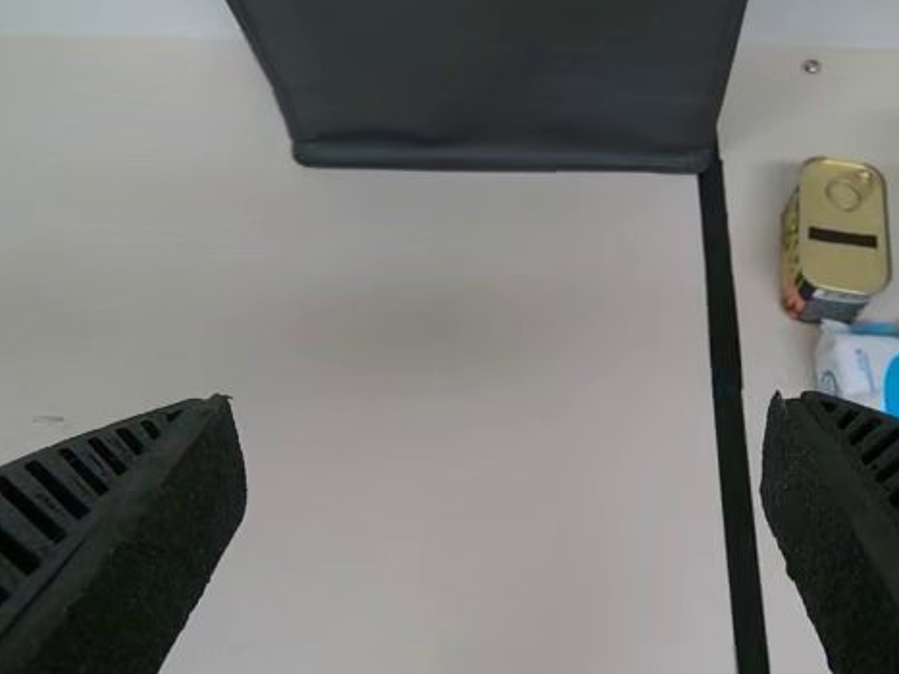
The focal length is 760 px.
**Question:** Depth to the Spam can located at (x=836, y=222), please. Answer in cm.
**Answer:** 47

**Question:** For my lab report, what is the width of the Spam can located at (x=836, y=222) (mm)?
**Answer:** 62

